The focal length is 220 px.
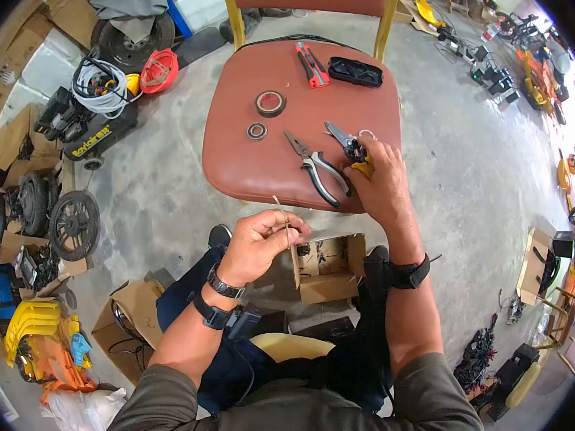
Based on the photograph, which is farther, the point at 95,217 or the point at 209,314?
the point at 95,217

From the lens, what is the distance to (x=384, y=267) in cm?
31.2

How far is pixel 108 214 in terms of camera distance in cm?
86.2

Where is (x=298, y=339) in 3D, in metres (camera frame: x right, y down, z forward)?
(0.036, 0.352, 0.556)

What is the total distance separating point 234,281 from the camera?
281mm

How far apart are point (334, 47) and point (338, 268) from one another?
2.372 ft

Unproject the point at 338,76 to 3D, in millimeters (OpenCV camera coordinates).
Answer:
(103, -274, 365)

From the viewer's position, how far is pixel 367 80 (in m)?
0.363

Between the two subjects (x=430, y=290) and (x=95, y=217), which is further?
(x=95, y=217)

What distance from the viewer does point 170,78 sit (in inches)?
31.88

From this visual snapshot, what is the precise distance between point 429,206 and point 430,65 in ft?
2.528

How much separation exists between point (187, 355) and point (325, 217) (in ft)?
2.183

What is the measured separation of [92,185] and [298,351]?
4.336 feet

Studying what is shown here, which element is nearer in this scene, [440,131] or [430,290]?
[430,290]

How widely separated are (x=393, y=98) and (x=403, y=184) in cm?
21.9

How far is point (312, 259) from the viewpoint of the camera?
799 mm

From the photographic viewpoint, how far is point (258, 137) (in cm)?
37.0

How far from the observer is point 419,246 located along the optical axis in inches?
10.90

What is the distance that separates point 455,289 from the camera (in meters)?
0.767

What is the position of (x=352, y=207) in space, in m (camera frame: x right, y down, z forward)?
(0.106, -0.012, 0.350)

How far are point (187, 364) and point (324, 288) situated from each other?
49.8 centimetres
